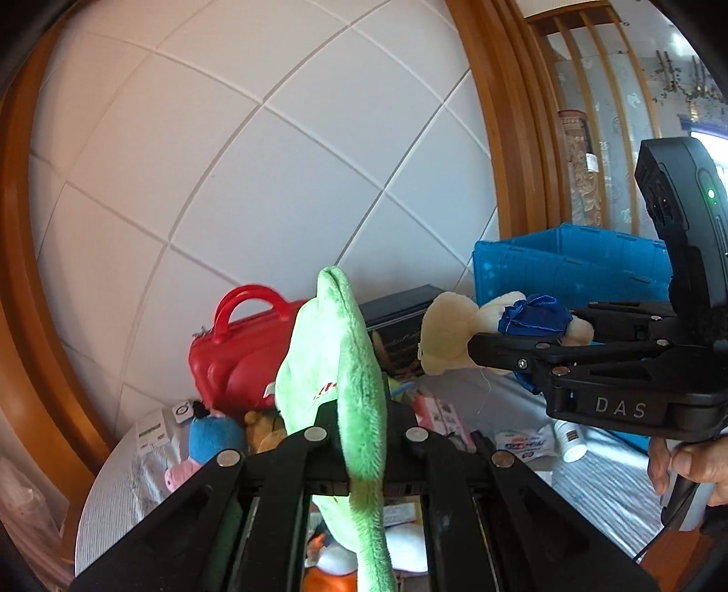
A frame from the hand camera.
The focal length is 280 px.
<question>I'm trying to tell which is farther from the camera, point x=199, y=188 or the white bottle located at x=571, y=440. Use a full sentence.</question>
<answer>Of the pair point x=199, y=188 and the white bottle located at x=571, y=440, the one farther out is point x=199, y=188.</answer>
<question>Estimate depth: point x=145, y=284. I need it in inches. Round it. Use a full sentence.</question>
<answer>From the lens, point x=145, y=284 is about 21 inches away.</answer>
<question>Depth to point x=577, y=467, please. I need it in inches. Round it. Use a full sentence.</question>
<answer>Point x=577, y=467 has a depth from the camera of 12 inches.</answer>
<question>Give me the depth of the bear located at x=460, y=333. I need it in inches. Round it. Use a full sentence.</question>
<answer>The distance between the camera and the bear located at x=460, y=333 comes out to 6 inches.</answer>
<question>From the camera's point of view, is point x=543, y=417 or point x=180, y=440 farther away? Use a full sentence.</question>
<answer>Of point x=180, y=440 and point x=543, y=417, the more distant from the viewpoint is point x=180, y=440.</answer>
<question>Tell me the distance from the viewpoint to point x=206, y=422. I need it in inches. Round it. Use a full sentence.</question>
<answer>The distance from the camera to point x=206, y=422 is 15 inches.</answer>
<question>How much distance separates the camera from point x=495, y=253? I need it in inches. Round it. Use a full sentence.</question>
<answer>Along the camera's viewing axis, point x=495, y=253 is 19 inches out.</answer>
